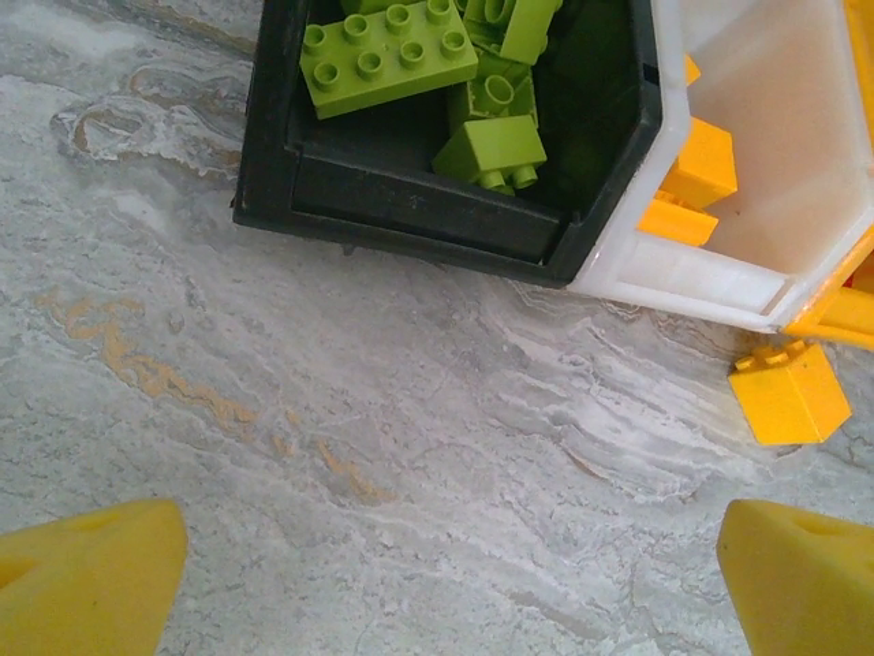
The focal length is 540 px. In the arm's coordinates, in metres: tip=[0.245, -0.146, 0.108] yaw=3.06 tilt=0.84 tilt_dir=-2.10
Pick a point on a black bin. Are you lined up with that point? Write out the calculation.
Black bin: pixel (410, 220)
Where the gripper would land, going straight down: (323, 511)
Offset right in the picture ~ 0.013 m
Offset up in the picture ~ 0.089 m
Picture right, in the arm's axes = (cos(yaw), sin(yaw)) = (cos(3.06), sin(3.06)) = (-0.997, 0.082)
Picture up, in the arm's axes = (-sin(yaw), cos(yaw)) = (-0.082, -0.997)
Move = offset right * picture right + offset up * picture up = 0.013 * (-0.997, 0.082) + 0.089 * (-0.082, -0.997) = (-0.020, -0.088) m
Target = tip + move = (0.245, -0.146) + (-0.020, -0.088) = (0.225, -0.234) m
Length of the move = sqrt((-0.020)**2 + (-0.088)**2) = 0.090 m
Lined up (within 0.02 m)? 0.090 >= 0.02, so no
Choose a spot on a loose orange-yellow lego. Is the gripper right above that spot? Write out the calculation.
Loose orange-yellow lego: pixel (790, 394)
Where the gripper would land, going straight down: (323, 511)
Offset right in the picture ~ 0.209 m
Offset up in the picture ~ 0.049 m
Picture right, in the arm's axes = (cos(yaw), sin(yaw)) = (cos(3.06), sin(3.06)) = (-0.997, 0.082)
Picture up, in the arm's axes = (-sin(yaw), cos(yaw)) = (-0.082, -0.997)
Move = offset right * picture right + offset up * picture up = 0.209 * (-0.997, 0.082) + 0.049 * (-0.082, -0.997) = (-0.212, -0.032) m
Target = tip + move = (0.245, -0.146) + (-0.212, -0.032) = (0.033, -0.178) m
Length of the move = sqrt((-0.212)**2 + (-0.032)**2) = 0.214 m
Lined up (within 0.02 m)? 0.214 >= 0.02, so no
